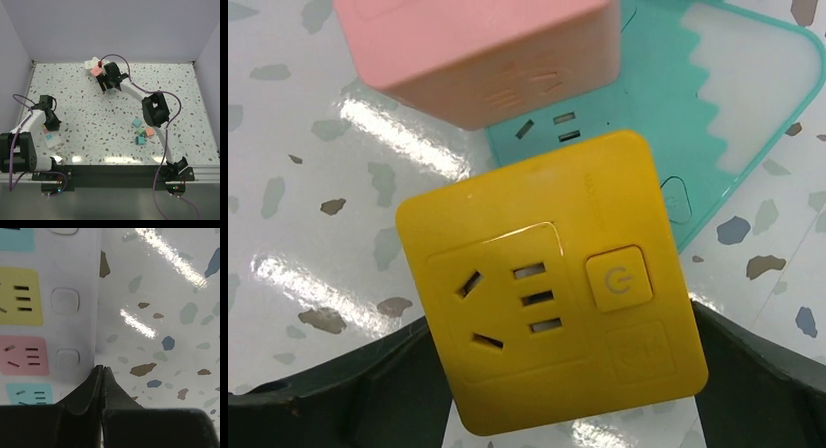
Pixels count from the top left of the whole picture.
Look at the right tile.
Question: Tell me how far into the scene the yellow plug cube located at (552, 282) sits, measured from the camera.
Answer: 8.9 cm

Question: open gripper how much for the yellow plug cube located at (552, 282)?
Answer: 5.7 cm

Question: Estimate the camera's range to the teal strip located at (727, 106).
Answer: 13.7 cm

